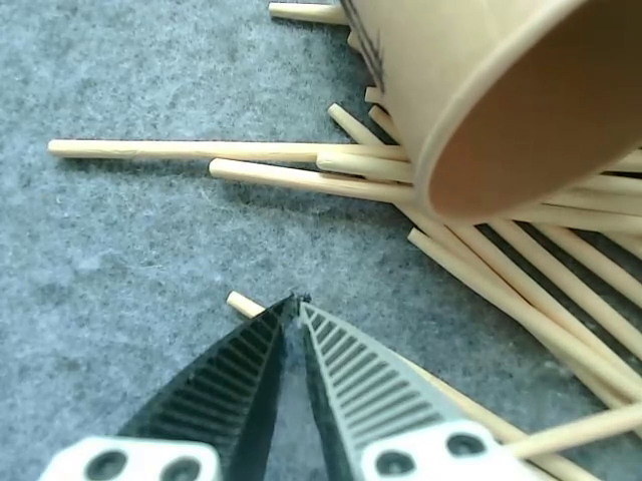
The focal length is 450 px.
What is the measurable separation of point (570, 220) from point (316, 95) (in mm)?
83

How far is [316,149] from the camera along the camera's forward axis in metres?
0.134

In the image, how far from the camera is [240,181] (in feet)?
0.469

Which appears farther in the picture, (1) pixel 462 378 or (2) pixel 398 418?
(1) pixel 462 378

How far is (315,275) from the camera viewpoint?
138 mm

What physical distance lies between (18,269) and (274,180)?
0.286 feet

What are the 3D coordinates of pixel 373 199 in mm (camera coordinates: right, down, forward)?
(16, -12, 134)

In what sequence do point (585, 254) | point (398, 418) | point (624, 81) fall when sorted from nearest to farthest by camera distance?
point (398, 418) < point (624, 81) < point (585, 254)

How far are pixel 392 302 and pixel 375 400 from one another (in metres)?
0.050

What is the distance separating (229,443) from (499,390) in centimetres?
8.5

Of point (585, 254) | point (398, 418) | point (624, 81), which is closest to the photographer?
point (398, 418)

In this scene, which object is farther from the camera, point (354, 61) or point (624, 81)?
point (354, 61)

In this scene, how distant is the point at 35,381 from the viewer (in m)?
0.141

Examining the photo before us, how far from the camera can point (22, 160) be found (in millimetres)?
149

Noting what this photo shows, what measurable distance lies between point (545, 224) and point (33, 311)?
6.20 inches

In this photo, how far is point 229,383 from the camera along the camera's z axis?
0.096 m

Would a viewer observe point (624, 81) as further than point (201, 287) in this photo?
No

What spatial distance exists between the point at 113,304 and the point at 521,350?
0.123m

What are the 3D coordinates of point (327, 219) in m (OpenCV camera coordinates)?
(0.002, -0.006, 0.140)

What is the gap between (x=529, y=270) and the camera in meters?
0.134

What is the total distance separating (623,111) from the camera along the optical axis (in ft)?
0.356

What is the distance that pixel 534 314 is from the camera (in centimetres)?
12.7

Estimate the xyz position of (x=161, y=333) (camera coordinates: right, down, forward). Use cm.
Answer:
(-4.9, 2.9, 14.0)
